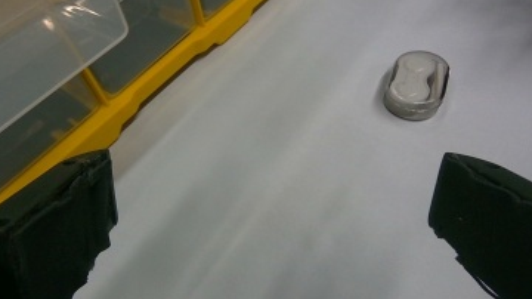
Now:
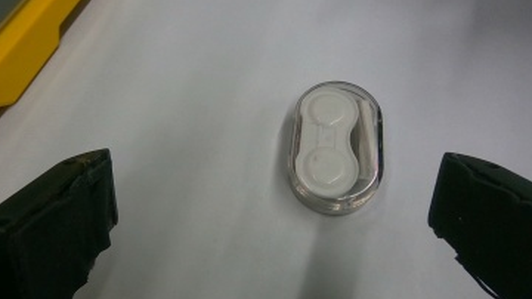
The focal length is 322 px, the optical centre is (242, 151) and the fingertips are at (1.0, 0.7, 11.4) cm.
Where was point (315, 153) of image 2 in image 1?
[404, 82]
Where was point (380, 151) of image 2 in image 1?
[444, 87]
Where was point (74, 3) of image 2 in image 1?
out of view
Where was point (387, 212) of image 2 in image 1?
[443, 124]
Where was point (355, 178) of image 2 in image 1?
[426, 96]
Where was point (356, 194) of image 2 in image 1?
[425, 102]
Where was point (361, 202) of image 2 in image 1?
[428, 111]
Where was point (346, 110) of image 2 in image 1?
[427, 65]
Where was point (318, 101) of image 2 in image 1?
[410, 59]
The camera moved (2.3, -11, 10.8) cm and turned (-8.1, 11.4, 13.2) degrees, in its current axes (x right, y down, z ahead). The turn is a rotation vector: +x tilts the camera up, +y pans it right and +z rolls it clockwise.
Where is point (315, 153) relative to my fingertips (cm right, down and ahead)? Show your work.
Same point in image 1: (404, 82)
Lens distortion: small
Without the rotation = (404, 82) rotated by (8.1, -11.4, -13.2) degrees = (312, 12)
Disparity in y = 12 − 153 = -141 px
Pixels from centre = 12 − 151 = -139 px
Depth = (focal length × move down − pixels from centre × move ahead) / disparity = (322 × (-11) − (-139) × 10.8) / (-141) = (-3542 − (-1501.2)) / (-141) = -2040.8 / (-141) = 14.5 cm
Right of the camera = (x − centre x) × depth / focal length = (315 − 242) × 14.5 / 322 = 3.3 cm
Down from the camera = (y − centre y) × depth / focal length = (153 − 151) × 14.5 / 322 = 0.1 cm
Offset = (right, down, depth) − fingertips = (3.3, 0.1, 14.5) − (1.0, 0.7, 11.4) = (2.3, -0.6, 3.1) cm
Would closing now pinch that exact spot? no
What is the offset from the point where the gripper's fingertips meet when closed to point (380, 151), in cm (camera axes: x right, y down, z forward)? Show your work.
Same point in image 1: (444, 87)
Lens distortion: small
Without the rotation = (444, 87) rotated by (8.1, -11.4, -13.2) degrees = (348, 11)
Disparity in y = 11 − 151 = -140 px
Pixels from centre = 11 − 151 = -140 px
Depth = (focal length × move down − pixels from centre × move ahead) / disparity = (322 × (-11) − (-140) × 10.8) / (-140) = (-3542 − (-1512)) / (-140) = -2030 / (-140) = 14.5 cm
Right of the camera = (x − centre x) × depth / focal length = (380 − 242) × 14.5 / 322 = 6.2 cm
Down from the camera = (y − centre y) × depth / focal length = (151 − 151) × 14.5 / 322 = 0.0 cm
Offset = (right, down, depth) − fingertips = (6.2, 0.0, 14.5) − (1.0, 0.7, 11.4) = (5.2, -0.7, 3.1) cm
Would closing now pinch that exact spot? no
